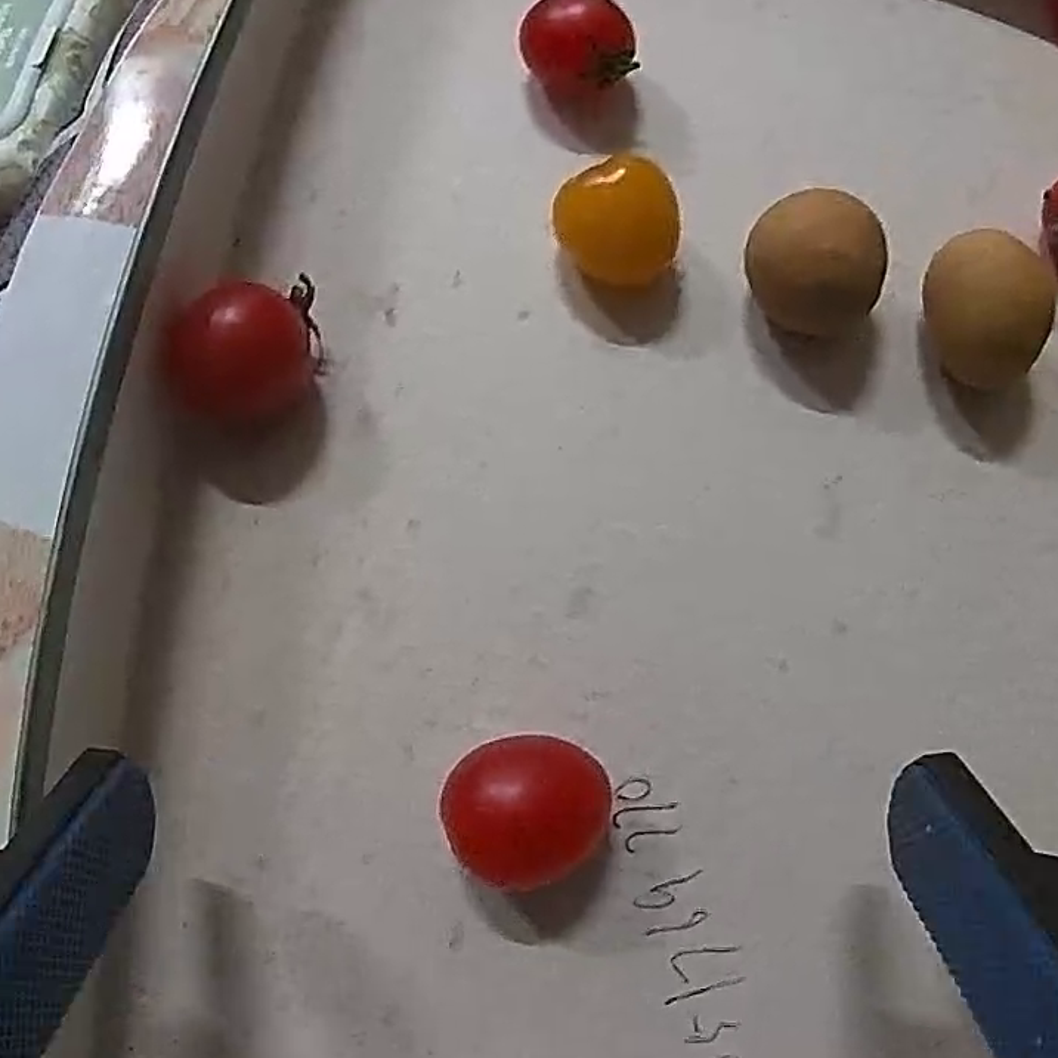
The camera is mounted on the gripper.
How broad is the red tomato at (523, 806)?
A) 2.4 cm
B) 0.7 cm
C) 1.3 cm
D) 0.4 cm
A)
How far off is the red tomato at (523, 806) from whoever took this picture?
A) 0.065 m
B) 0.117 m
B)
